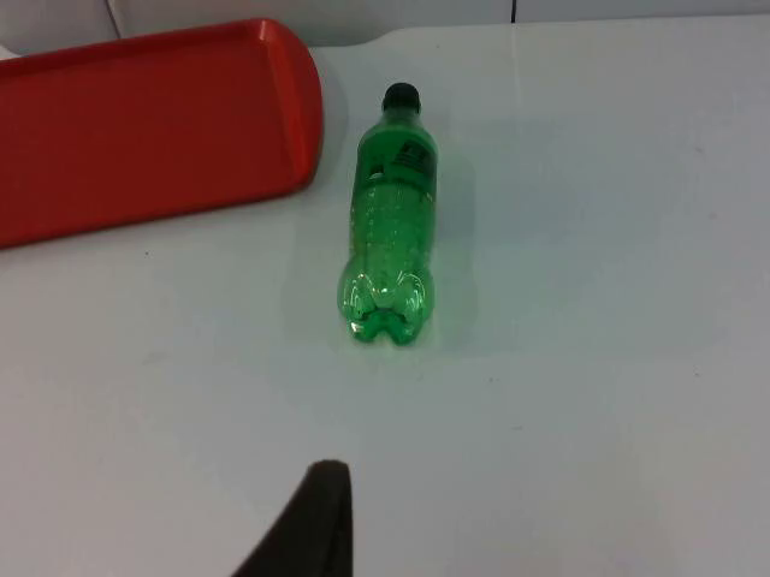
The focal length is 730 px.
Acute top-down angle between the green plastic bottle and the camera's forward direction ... 9 deg
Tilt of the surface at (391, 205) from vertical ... 82 deg
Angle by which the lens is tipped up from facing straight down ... 41 deg
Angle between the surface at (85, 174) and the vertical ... 90 deg
